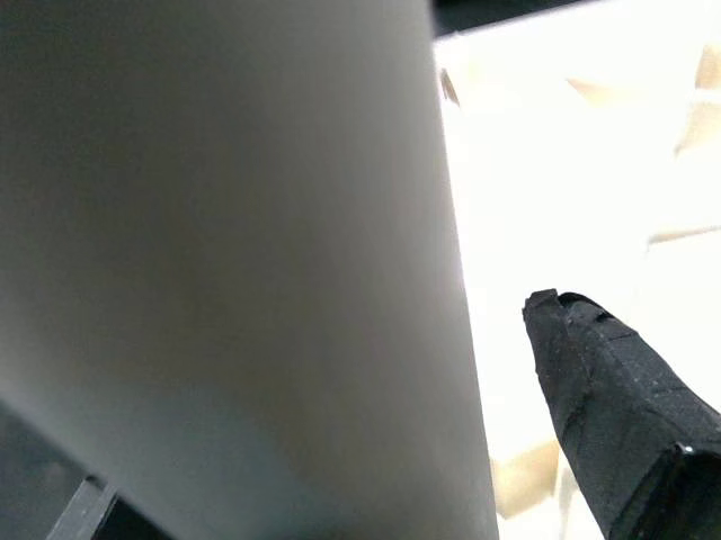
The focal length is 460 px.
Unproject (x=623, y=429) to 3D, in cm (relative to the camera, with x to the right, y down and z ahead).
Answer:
(3.6, 2.3, 6.4)

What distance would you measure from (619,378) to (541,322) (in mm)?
25

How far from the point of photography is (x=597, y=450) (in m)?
0.070

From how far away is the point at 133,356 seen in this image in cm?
5.0

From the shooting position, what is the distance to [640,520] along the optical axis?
0.063m

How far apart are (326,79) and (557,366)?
6.6 centimetres

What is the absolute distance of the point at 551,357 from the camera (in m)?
0.085

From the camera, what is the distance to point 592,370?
72mm

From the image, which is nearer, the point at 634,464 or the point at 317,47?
the point at 317,47

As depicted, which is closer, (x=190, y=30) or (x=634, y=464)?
(x=190, y=30)

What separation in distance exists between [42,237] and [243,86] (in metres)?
0.017

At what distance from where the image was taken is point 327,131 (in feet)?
0.130

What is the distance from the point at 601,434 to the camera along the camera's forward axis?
0.228 feet

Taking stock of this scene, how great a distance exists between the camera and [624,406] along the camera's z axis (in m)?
0.065

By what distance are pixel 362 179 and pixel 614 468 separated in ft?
0.184

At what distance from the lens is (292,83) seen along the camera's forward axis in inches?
1.33

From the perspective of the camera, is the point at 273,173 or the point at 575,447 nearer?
the point at 273,173

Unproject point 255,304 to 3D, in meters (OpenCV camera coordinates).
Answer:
(-0.016, 0.006, 0.067)

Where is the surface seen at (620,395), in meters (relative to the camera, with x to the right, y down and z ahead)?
(0.037, 0.019, 0.065)

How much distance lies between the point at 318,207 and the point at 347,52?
0.057ft
